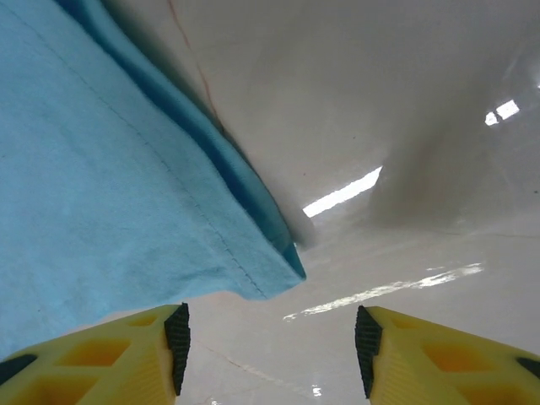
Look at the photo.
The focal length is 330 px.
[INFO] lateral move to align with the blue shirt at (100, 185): Left by 7 cm
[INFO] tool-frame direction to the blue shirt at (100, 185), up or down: Up
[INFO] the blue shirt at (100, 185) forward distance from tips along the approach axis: 5 cm
